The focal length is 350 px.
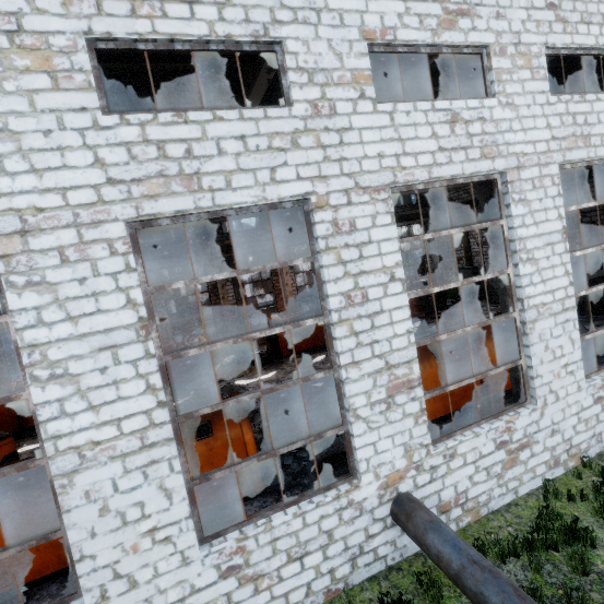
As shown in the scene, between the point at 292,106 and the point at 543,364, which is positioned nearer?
the point at 292,106

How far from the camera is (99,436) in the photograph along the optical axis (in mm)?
4862

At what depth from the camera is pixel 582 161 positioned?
8.23 metres

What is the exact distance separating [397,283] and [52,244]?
5498mm

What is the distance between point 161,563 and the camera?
5272 mm

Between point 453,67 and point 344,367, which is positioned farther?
point 453,67

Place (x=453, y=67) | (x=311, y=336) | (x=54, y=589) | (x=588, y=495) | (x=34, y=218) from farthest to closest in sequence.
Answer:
(x=311, y=336) → (x=453, y=67) → (x=588, y=495) → (x=54, y=589) → (x=34, y=218)

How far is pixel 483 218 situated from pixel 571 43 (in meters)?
4.17

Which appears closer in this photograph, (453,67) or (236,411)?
(236,411)

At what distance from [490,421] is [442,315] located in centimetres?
1696

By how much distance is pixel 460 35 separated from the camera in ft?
22.3

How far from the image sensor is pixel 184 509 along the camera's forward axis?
5350mm

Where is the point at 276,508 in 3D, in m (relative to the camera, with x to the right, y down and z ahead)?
(-0.44, 3.49, 6.07)

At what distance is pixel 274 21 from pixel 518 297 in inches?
283

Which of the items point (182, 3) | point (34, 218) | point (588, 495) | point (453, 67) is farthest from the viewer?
point (453, 67)

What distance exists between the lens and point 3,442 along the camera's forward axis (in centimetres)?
1202

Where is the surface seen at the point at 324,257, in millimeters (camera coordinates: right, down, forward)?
(380, -778, 5982)

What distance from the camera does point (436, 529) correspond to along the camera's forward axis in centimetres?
590

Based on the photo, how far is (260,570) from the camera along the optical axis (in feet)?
19.2

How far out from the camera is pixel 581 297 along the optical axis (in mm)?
18981

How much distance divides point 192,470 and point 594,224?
22225mm

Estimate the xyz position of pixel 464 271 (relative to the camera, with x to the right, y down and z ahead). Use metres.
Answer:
(12.10, -2.35, 26.65)

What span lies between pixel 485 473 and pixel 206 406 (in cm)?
598
